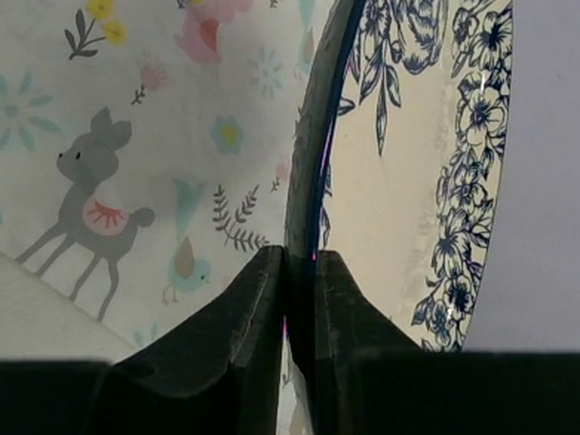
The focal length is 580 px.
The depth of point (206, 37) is 14.0 in.
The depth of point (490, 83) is 10.7 in.
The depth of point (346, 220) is 6.9 in.
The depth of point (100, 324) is 12.6 in.
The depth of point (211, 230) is 14.9 in.
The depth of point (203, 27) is 13.9 in.
